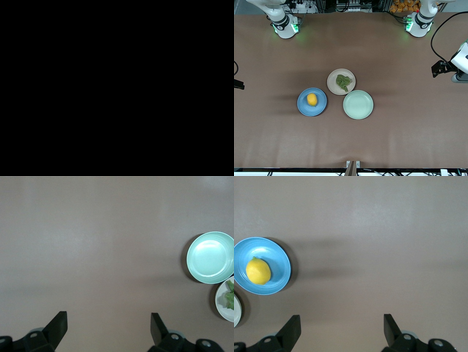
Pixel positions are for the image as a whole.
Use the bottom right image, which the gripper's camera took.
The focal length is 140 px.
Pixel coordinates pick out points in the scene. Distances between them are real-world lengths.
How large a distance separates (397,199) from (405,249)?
0.167 meters

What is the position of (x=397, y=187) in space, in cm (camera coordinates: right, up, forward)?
(14.8, 24.5, 44.8)

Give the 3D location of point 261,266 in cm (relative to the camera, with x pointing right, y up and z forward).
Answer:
(-28.4, -0.6, 44.0)

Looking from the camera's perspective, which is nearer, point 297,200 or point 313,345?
point 297,200

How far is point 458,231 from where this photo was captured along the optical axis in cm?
48.7

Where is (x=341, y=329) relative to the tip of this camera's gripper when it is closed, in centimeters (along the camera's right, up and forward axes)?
(-3.2, -19.9, 39.6)

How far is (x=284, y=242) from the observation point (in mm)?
474

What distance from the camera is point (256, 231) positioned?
46.3 cm

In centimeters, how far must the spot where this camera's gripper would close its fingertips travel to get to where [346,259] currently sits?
34.1

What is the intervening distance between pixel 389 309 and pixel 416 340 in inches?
18.48

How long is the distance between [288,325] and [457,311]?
65.9cm

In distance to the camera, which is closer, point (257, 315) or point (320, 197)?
point (320, 197)

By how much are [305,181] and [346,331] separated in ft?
1.815

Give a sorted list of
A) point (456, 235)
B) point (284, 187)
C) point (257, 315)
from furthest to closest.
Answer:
1. point (257, 315)
2. point (456, 235)
3. point (284, 187)

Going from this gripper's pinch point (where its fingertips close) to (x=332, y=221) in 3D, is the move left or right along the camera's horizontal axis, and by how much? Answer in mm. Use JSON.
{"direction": "left", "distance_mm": 54}

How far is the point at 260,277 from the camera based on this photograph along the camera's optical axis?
1.436 feet

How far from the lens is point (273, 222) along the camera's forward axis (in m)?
0.459

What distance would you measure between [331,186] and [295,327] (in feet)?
1.418

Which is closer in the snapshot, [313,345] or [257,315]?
[257,315]

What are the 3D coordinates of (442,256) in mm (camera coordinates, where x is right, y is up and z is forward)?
(328, 28, 505)

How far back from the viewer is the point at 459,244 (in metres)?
0.497

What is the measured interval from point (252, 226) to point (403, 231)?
1.649ft

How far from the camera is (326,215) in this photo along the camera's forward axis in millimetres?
460

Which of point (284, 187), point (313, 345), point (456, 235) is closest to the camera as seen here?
point (284, 187)

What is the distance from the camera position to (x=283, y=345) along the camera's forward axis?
11.1 cm

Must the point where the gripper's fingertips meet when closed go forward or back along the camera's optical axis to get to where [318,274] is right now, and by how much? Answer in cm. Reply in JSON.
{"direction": "forward", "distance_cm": 34.0}

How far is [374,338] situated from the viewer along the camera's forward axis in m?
0.575
